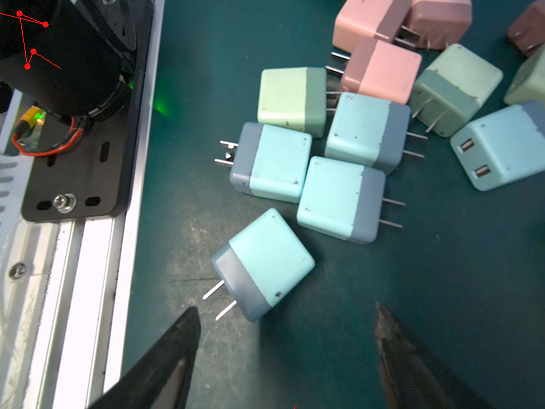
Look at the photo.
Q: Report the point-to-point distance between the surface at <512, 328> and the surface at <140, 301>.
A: It comes to 231 mm.
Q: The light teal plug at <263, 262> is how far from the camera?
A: Its depth is about 133 mm.
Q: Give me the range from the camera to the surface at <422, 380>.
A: Close to 72 mm.
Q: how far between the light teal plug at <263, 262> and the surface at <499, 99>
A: Roughly 215 mm.
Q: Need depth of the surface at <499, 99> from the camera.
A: Depth: 169 mm.
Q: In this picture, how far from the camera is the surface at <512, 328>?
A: Roughly 133 mm.
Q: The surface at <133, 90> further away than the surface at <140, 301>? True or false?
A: True
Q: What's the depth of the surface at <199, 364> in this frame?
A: That's 146 mm.
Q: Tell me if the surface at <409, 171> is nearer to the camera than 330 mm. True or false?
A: True
